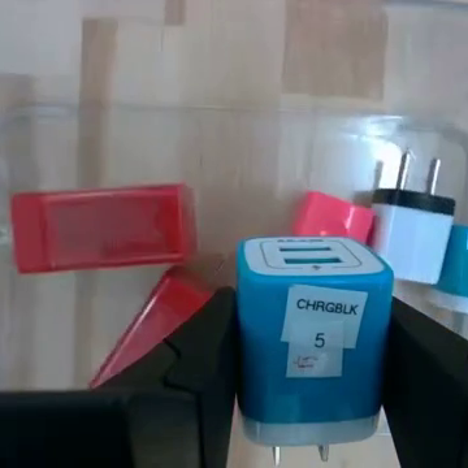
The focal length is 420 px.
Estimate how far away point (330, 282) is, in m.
0.081
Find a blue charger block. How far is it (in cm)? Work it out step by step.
Position in the image: (313, 280)
Edges: (241, 341), (384, 340)
Apparent size = √((384 - 241)² + (341 - 340)²) = 143 px
True size ≈ 2.8 cm
Distance from the camera = focal length · true size / apparent size = 420 · 2.8 / 143 = 8.2 cm
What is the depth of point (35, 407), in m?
0.035
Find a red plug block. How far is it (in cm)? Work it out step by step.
Position in the image: (332, 216)
Edges: (299, 211), (369, 228)
Apparent size = √((369 - 299)² + (228 - 211)²) = 72 px
True size ≈ 2.7 cm
Distance from the camera = focal length · true size / apparent size = 420 · 2.7 / 72 = 15.8 cm
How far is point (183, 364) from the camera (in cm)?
6.7
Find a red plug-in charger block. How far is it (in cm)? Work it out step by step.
Position in the image: (105, 228)
Edges: (101, 188), (105, 266)
Apparent size = √((105 - 101)² + (266 - 188)²) = 78 px
True size ≈ 2.6 cm
Distance from the camera = focal length · true size / apparent size = 420 · 2.6 / 78 = 14.0 cm
